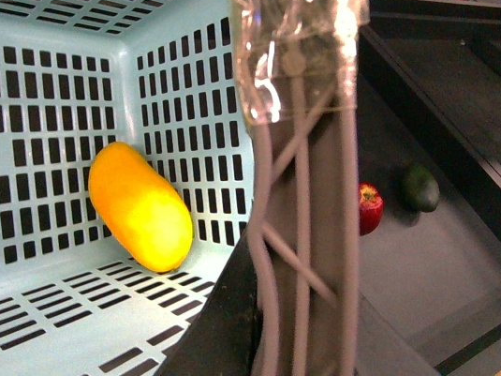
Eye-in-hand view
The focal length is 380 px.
Prompt: Checking: how far is the yellow mango from my camera right now in inches? Tell me briefly.
Response: 11 in, roughly.

Prompt: Hey, how wide's the yellow mango in inches? Answer in a sentence.
Response: I'd say 2 in.

Prompt: Please tell me the depth of the dark green fruit as seen from the camera. I need it in inches. Answer in a sentence.
Response: It's 27 in away.

Prompt: How much distance lies between the dark green fruit at (419,189) and the yellow mango at (139,207), point to point in inches? Tell me briefly.
Response: Just about 23 in.

